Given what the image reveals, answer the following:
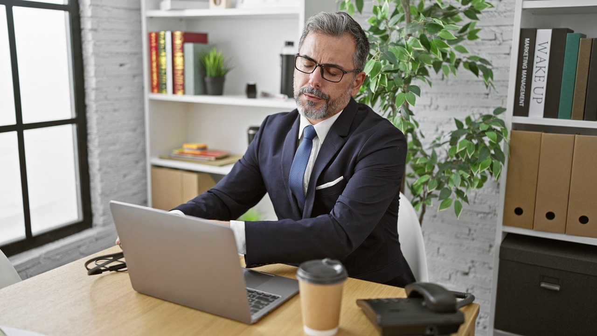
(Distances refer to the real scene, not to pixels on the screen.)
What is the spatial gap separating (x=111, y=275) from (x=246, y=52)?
189cm

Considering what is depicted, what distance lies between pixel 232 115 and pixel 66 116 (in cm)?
88

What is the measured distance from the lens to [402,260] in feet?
5.47

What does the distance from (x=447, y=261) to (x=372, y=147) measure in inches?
53.9

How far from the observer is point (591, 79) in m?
1.89

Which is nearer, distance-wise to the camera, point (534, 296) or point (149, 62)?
point (534, 296)

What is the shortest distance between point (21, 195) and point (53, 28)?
84 centimetres

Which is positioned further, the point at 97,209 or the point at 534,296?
the point at 97,209

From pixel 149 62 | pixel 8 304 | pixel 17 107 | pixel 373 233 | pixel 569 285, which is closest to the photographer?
pixel 8 304

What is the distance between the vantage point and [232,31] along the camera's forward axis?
298cm

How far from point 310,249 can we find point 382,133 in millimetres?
466

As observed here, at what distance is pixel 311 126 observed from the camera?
5.49 feet

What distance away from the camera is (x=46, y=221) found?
8.83 feet

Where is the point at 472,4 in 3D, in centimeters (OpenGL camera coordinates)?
(70, 66, -213)

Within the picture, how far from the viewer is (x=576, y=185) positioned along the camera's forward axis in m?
1.93

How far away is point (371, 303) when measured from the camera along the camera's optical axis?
105 cm

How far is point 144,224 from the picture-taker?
42.9 inches

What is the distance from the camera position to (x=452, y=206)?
262 centimetres

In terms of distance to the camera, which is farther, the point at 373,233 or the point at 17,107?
the point at 17,107

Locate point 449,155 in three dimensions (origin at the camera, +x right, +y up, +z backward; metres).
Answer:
(0.60, 0.05, -2.09)

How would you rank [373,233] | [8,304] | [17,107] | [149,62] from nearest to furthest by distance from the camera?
1. [8,304]
2. [373,233]
3. [17,107]
4. [149,62]

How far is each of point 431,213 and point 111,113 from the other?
177 centimetres

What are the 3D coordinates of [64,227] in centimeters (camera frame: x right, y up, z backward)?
(-121, -31, -273)
